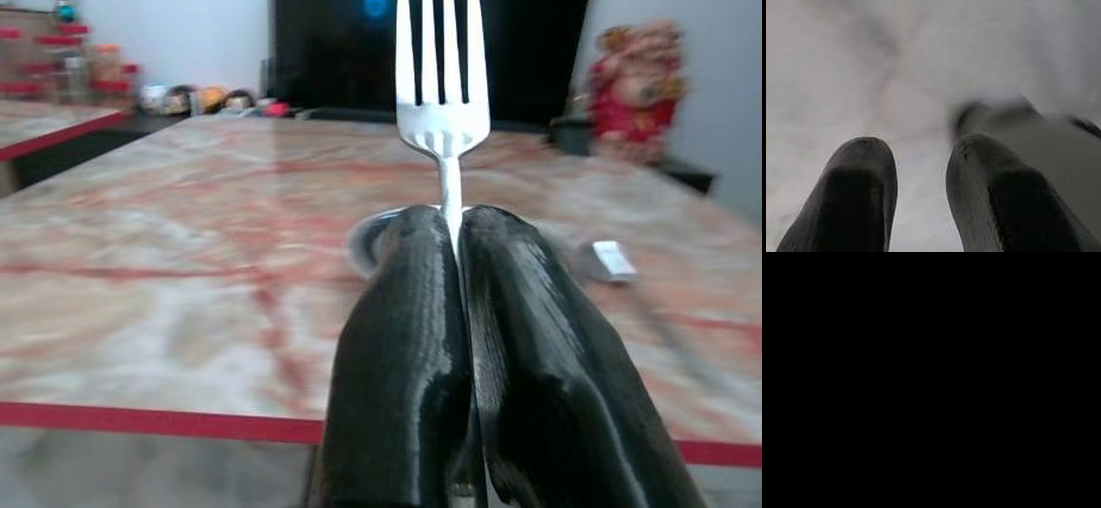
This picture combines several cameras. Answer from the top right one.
### What's the z-distance of pixel (x=828, y=46) from the camera?
approx. 647 millimeters

### What's the range from the camera to pixel (x=1013, y=10)?
approx. 633 millimeters

### Find the distance between pixel (x=891, y=31) and the camera.
approx. 641 millimeters

### depth of pixel (x=854, y=24)
approx. 643 millimeters

### What is the depth value of pixel (x=803, y=145)?
approx. 662 millimeters

### Find the real distance, not the image one, between pixel (x=892, y=82) and pixel (x=828, y=46).
approx. 103 millimeters

